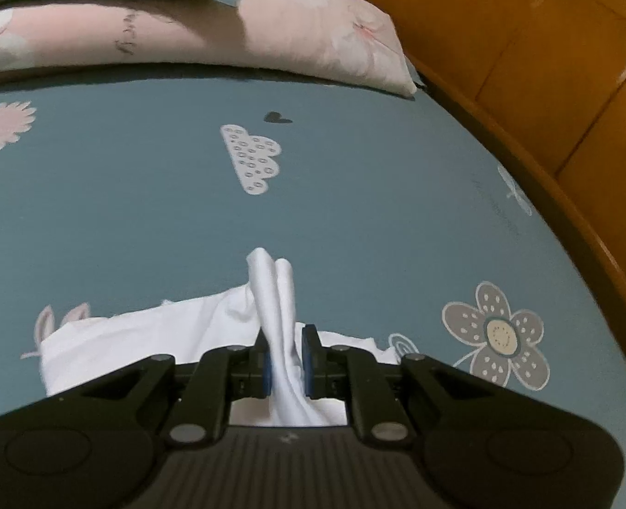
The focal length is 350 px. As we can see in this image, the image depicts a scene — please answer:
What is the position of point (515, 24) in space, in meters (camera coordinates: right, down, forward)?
(0.450, -0.491, 0.525)

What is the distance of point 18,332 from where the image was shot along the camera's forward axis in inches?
7.42

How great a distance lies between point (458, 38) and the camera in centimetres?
65.7

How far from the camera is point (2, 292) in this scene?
19.9cm

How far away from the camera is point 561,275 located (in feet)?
1.486

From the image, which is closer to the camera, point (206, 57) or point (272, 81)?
point (206, 57)

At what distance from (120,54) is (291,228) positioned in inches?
15.55

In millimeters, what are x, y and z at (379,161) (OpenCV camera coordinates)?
(95, -131, 473)

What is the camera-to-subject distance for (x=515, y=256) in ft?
1.436

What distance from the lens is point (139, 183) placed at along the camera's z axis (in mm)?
318

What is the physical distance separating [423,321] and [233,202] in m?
0.221

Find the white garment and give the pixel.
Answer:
[274, 308]

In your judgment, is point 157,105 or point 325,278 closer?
point 325,278

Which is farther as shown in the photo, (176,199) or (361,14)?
(361,14)

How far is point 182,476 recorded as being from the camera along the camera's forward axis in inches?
1.89

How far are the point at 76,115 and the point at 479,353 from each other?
1.867 feet

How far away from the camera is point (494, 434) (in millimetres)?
57

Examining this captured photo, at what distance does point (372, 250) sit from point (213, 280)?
0.166 metres
